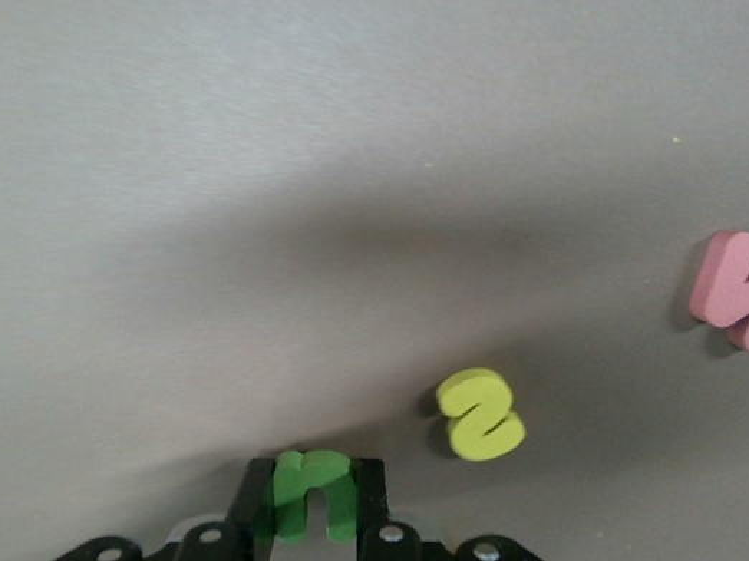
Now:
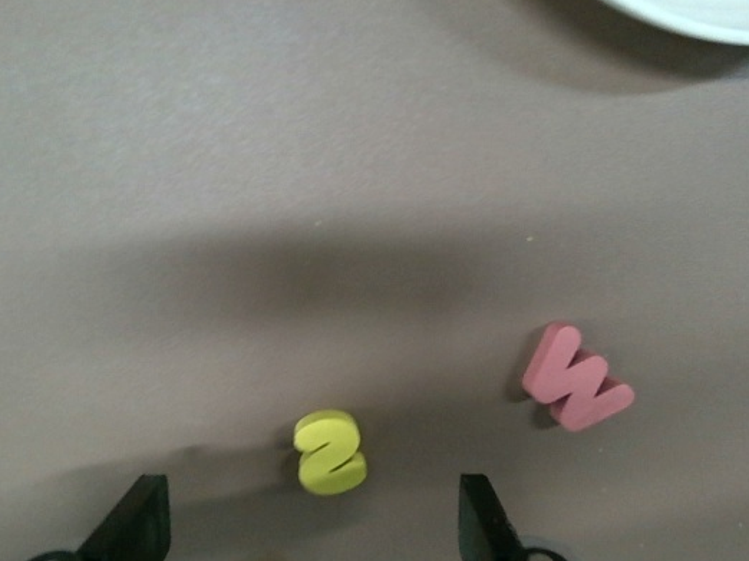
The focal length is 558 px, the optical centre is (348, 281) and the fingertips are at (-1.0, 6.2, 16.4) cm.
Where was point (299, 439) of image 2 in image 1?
[445, 405]
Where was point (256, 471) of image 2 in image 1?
[401, 443]
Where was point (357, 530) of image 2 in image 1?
[524, 493]
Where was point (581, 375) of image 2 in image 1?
out of view
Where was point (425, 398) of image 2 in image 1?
[577, 340]
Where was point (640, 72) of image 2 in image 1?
out of view
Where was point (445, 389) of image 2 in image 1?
[599, 327]
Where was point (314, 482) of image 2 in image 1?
[469, 448]
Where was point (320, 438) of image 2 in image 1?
[468, 400]
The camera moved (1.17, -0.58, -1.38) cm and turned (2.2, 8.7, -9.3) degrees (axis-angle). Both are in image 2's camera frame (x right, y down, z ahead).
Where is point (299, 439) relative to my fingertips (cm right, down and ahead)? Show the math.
Same point in image 1: (445, 405)
Lens distortion: small
Without the rotation = (445, 405) rotated by (-2.2, -8.7, 9.3) degrees = (337, 433)
Parallax in x = 337 - 299 = 38 px
Pixels from centre = 337 - 348 = -11 px
Depth = (focal length * move right - pixels from centre * move ahead) / parallax = (558 * 1.17 - (-11) * (-1.38)) / 38 = (652.86 - 15.18) / 38 = 637.68 / 38 = 16.8 cm
Right of the camera = (x - centre x) * depth / focal length = (299 - 348) * 16.8 / 558 = -1.5 cm
Down from the camera = (y - centre y) * depth / focal length = (439 - 281) * 16.8 / 558 = 4.8 cm
From the fingertips = (right, down, depth) - fingertips = (-1.5, 4.8, 16.8) - (-1.0, 6.2, 16.4) = (-0.5, -1.4, 0.4) cm
If I closed now, would that point be between the fingertips? maybe
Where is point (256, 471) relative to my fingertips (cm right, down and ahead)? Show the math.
Same point in image 1: (401, 443)
Lens distortion: small
Without the rotation = (401, 443) rotated by (-2.2, -8.7, 9.3) degrees = (288, 466)
Parallax in x = 288 - 256 = 32 px
Pixels from centre = 288 - 348 = -60 px
Depth = (focal length * move right - pixels from centre * move ahead) / parallax = (558 * 1.17 - (-60) * (-1.38)) / 32 = (652.86 - 82.8) / 32 = 570.06 / 32 = 17.8 cm
Right of the camera = (x - centre x) * depth / focal length = (256 - 348) * 17.8 / 558 = -2.9 cm
Down from the camera = (y - centre y) * depth / focal length = (471 - 281) * 17.8 / 558 = 6.1 cm
From the fingertips = (right, down, depth) - fingertips = (-2.9, 6.1, 17.8) - (-1.0, 6.2, 16.4) = (-1.9, -0.1, 1.4) cm
If I closed now, would that point be between the fingertips? maybe
